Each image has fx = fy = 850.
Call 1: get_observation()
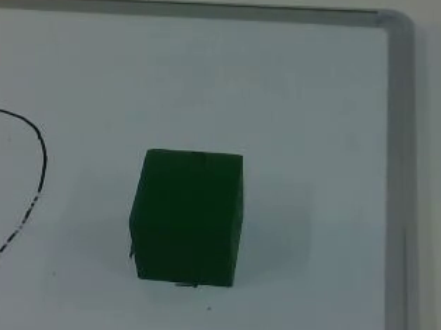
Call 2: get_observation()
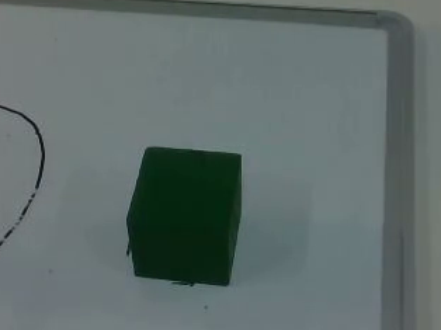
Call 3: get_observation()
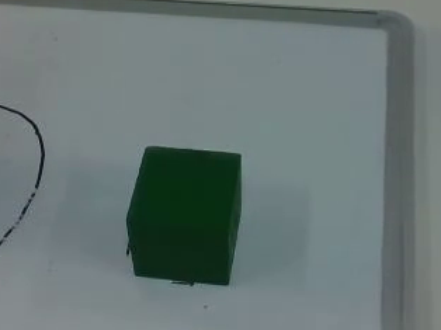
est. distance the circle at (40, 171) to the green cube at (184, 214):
127 millimeters
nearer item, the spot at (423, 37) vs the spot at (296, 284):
The spot at (296, 284)
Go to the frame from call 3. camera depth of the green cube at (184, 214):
395 millimeters
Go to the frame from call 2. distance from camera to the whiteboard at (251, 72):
538 millimeters
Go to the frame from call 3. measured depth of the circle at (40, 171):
487 millimeters
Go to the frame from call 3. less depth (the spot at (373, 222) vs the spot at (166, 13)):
The spot at (373, 222)
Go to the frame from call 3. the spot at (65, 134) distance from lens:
507 millimeters
